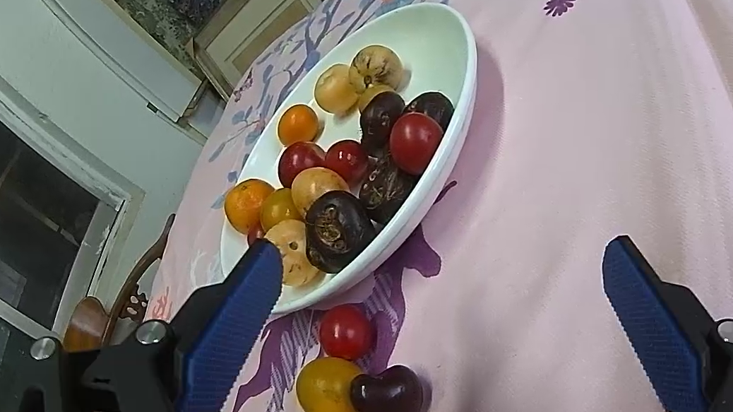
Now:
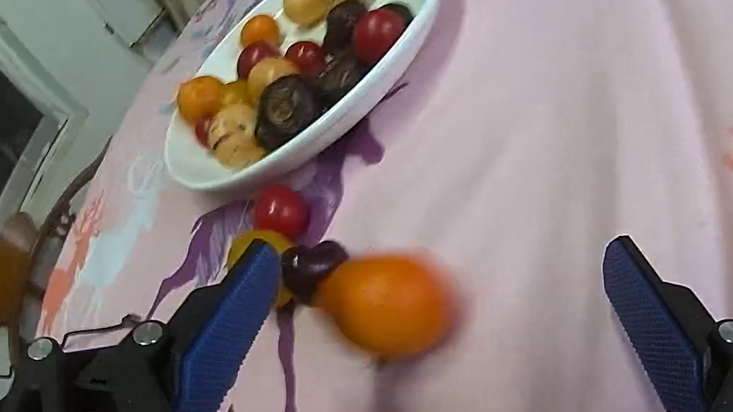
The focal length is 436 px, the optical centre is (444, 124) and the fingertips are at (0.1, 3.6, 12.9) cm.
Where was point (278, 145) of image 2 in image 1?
[333, 268]
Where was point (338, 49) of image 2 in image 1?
[378, 150]
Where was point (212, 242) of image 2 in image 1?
[283, 353]
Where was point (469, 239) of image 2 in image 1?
[539, 359]
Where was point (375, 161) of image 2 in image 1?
[434, 273]
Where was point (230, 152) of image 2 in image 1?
[286, 273]
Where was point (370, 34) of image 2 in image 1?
[408, 143]
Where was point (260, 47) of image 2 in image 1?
[299, 150]
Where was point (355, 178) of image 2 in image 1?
[416, 292]
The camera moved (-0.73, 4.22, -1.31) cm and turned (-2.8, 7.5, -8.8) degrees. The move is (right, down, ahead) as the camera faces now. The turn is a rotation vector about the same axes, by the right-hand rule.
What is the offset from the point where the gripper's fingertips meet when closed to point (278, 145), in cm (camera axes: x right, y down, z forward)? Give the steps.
Same point in image 1: (333, 268)
Lens distortion: too large to triangulate
Depth ≈ 22.9 cm
Right of the camera ≈ -9.2 cm
Down from the camera ≈ 1.2 cm
Offset = (right, down, depth) - fingertips = (-9.2, 1.2, 22.9) - (0.1, 3.6, 12.9) = (-9.3, -2.4, 10.0) cm
Would closing now pinch that exact spot? no
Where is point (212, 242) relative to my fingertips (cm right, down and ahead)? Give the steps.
Same point in image 1: (283, 353)
Lens distortion: too large to triangulate
Depth ≈ 25.1 cm
Right of the camera ≈ -15.3 cm
Down from the camera ≈ 7.8 cm
Offset = (right, down, depth) - fingertips = (-15.3, 7.8, 25.1) - (0.1, 3.6, 12.9) = (-15.4, 4.2, 12.2) cm
Would closing now pinch that exact spot? no
